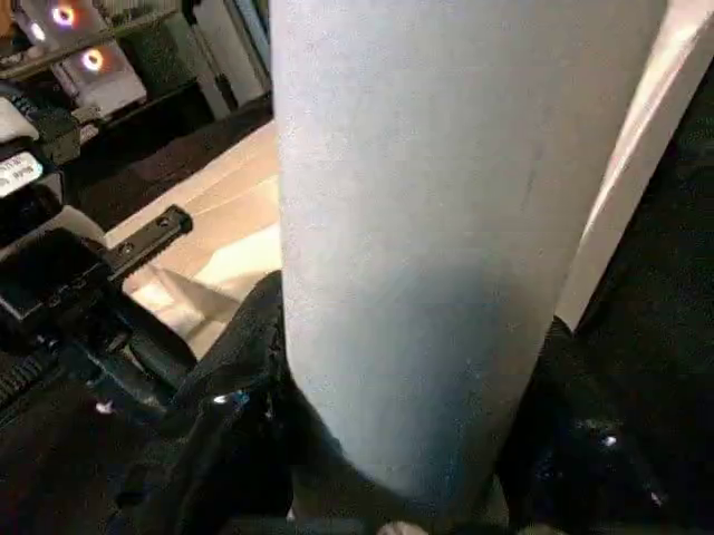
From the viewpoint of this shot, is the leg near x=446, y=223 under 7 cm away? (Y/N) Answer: Y
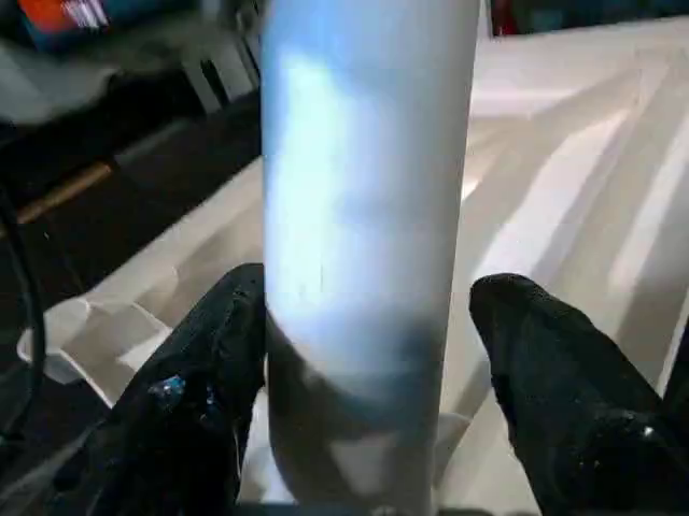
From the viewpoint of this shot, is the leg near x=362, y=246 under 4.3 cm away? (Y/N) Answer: N
